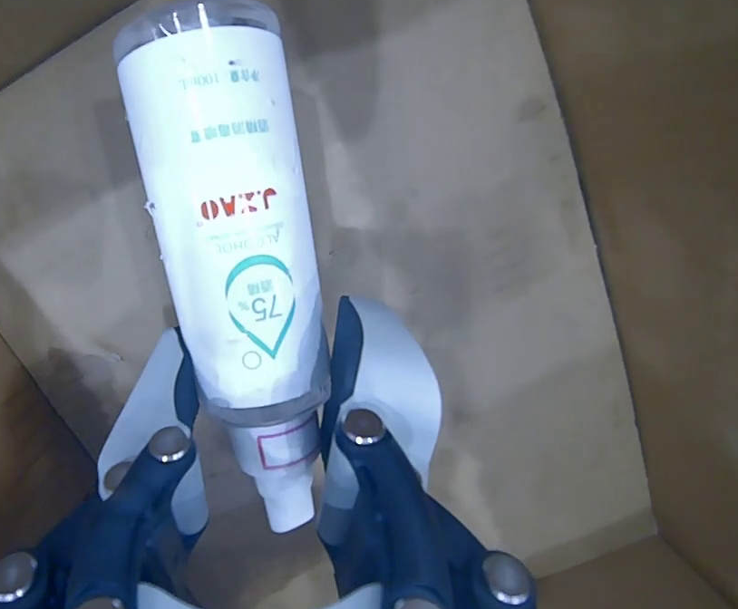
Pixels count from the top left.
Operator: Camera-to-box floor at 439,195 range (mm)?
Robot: Approximately 159 millimetres.
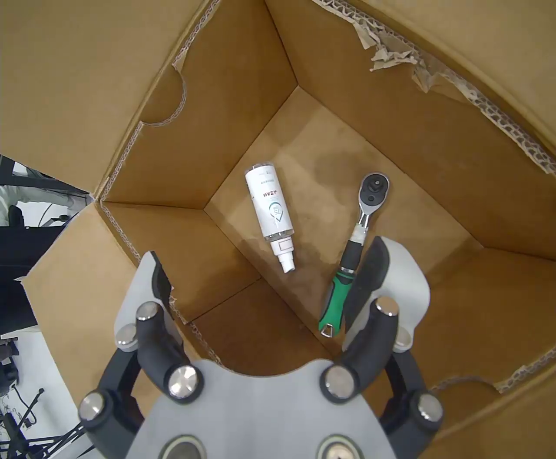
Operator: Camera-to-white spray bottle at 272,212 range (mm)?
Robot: Approximately 248 millimetres.
